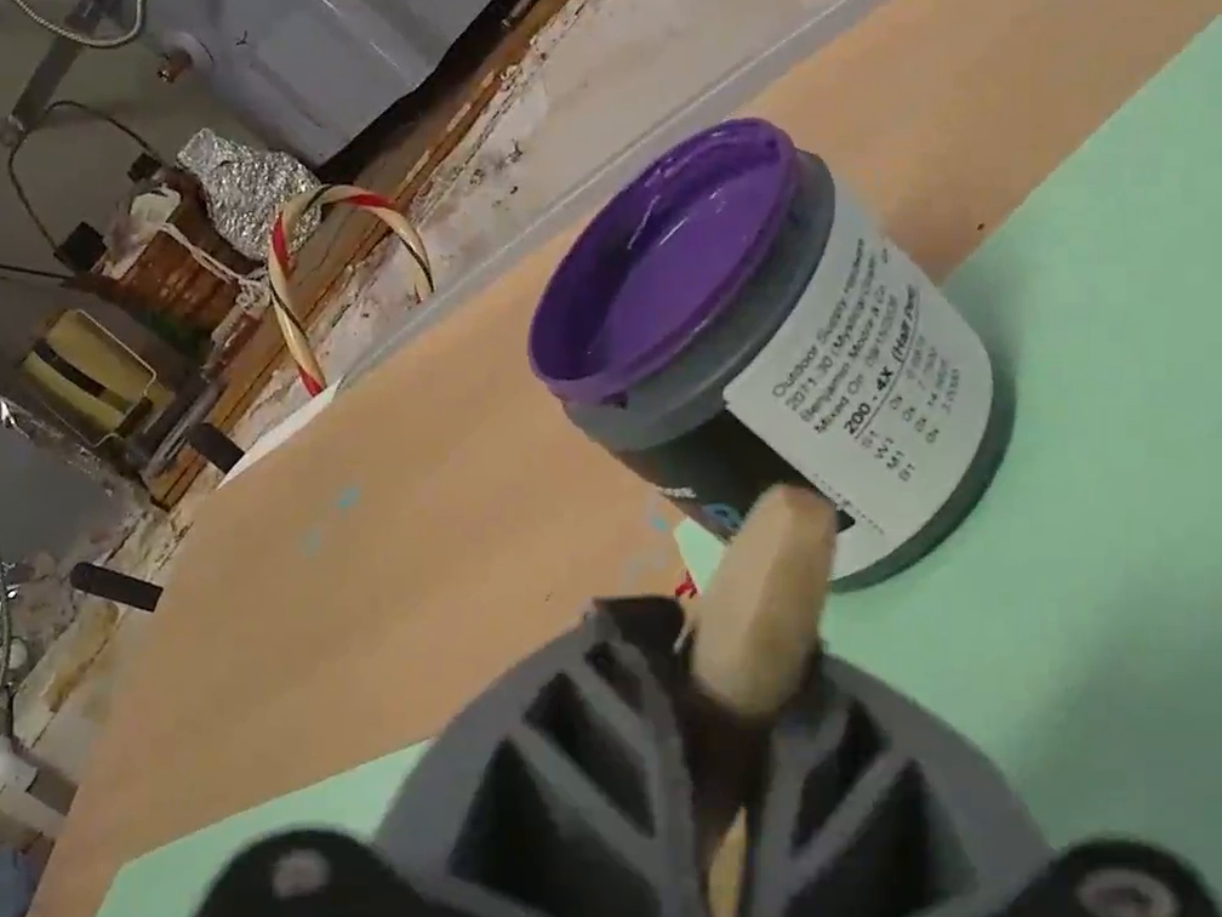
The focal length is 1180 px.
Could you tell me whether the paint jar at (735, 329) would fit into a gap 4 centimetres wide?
Nope.
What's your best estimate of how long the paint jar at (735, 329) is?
10.3 centimetres.
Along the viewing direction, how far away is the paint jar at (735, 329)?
20.8 centimetres.
